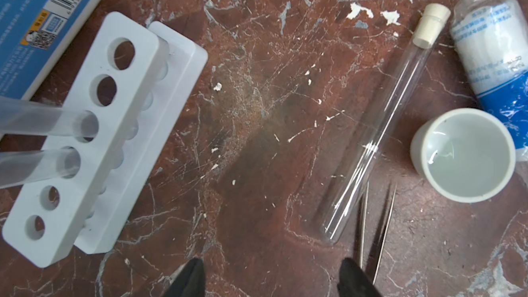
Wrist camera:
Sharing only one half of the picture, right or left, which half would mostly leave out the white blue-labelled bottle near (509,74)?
left
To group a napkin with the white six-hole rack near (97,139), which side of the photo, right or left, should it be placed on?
left
